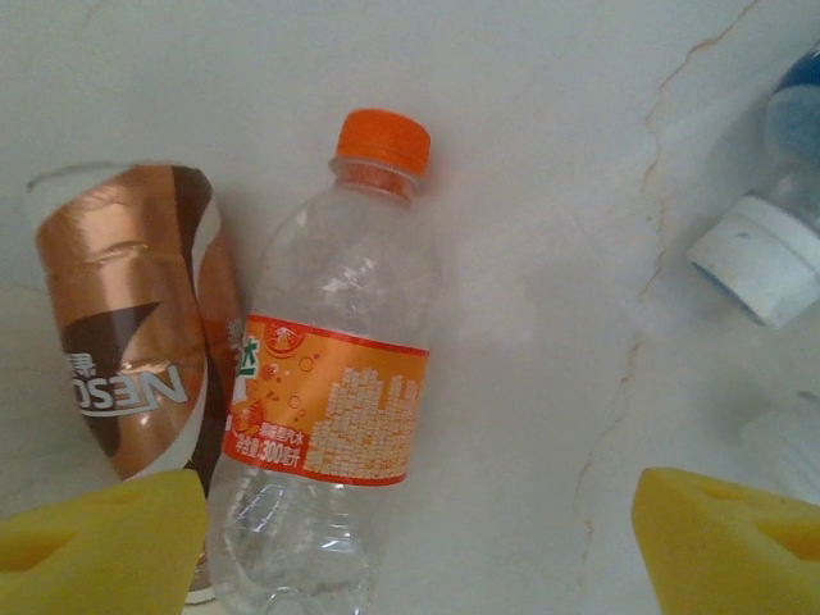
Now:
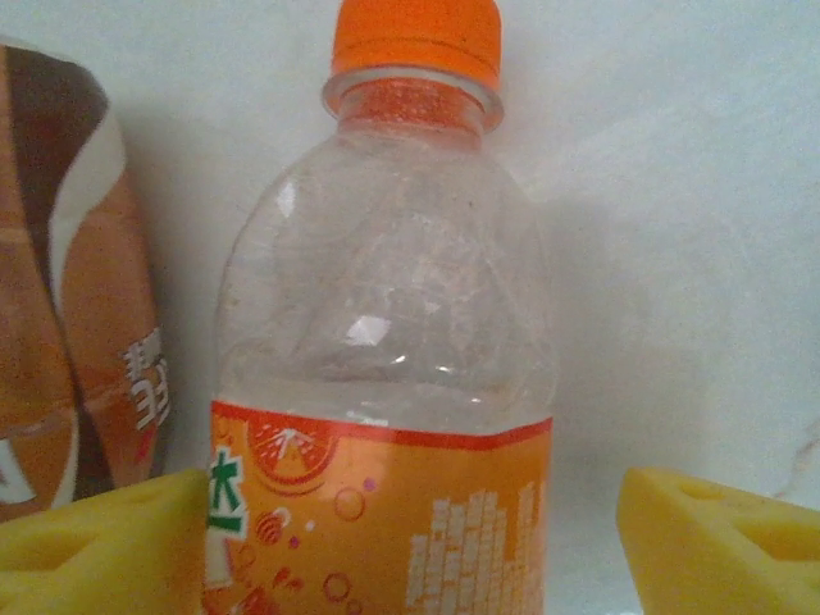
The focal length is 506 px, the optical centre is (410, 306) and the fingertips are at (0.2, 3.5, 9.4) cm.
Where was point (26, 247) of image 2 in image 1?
[182, 264]
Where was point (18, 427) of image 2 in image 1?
[179, 360]
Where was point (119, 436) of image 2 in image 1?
[227, 371]
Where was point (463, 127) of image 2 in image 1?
[399, 193]
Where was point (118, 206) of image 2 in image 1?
[219, 244]
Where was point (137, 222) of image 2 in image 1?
[227, 253]
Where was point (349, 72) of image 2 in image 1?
[340, 157]
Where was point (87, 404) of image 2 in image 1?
[211, 351]
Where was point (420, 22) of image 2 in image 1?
[379, 139]
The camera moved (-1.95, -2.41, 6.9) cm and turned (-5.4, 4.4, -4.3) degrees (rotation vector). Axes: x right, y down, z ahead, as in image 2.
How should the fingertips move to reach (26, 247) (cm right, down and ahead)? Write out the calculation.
Match in image 1: (182, 264)
Lens distortion: small
Without the rotation = (182, 264) rotated by (5.4, -4.4, 4.3) degrees = (136, 193)
Parallax in x = 136 - 26 = 110 px
Pixels from centre = 136 - 410 = -274 px
Depth = (focal length · move right - pixels from centre · move ahead) / parallax = (506 · (-1.95) - (-274) · 6.9) / 110 = (-986.7 - (-1890.6)) / 110 = 903.9 / 110 = 8.2 cm
Right of the camera = (x - centre x) · depth / focal length = (26 - 410) · 8.2 / 506 = -6.2 cm
Down from the camera = (y - centre y) · depth / focal length = (247 - 306) · 8.2 / 506 = -1.0 cm
Offset = (right, down, depth) - fingertips = (-6.2, -1.0, 8.2) - (0.2, 3.5, 9.4) = (-6.4, -4.5, -1.2) cm
If I closed now, would that point be between the fingertips? no
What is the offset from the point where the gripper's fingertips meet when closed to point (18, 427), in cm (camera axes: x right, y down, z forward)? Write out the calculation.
Match in image 1: (179, 360)
Lens distortion: small
Without the rotation = (179, 360) rotated by (5.4, -4.4, 4.3) degrees = (130, 294)
Parallax in y = 294 - 427 = -133 px
Pixels from centre = 294 - 306 = -12 px
Depth = (focal length · move down - pixels from centre · move ahead) / parallax = (506 · (-2.41) - (-12) · 6.9) / (-133) = (-1219.46 - (-82.8)) / (-133) = -1136.66 / (-133) = 8.5 cm
Right of the camera = (x - centre x) · depth / focal length = (18 - 410) · 8.5 / 506 = -6.6 cm
Down from the camera = (y - centre y) · depth / focal length = (427 - 306) · 8.5 / 506 = 2.0 cm
Offset = (right, down, depth) - fingertips = (-6.6, 2.0, 8.5) - (0.2, 3.5, 9.4) = (-6.8, -1.5, -0.9) cm
If I closed now, would that point be between the fingertips? no
